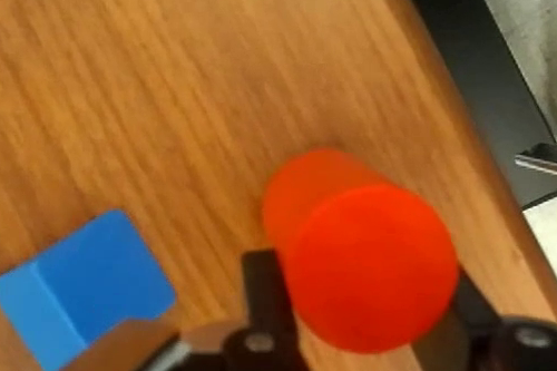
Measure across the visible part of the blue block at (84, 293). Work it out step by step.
Actual span ≈ 3.8 cm
Edges: (19, 333), (151, 253)
Span in pixels = √((151 − 19)² + (333 − 253)²) = 154 px
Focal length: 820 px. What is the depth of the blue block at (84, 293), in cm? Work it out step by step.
Depth = focal length × actual span / span in pixels = 820 × 3.8 / 154 = 20.2 cm
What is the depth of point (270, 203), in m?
0.188
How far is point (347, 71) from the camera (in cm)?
20.1
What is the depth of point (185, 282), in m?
0.208
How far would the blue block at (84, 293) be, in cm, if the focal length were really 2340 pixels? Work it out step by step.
Depth = focal length × actual span / span in pixels = 2340 × 3.8 / 154 = 57.7 cm
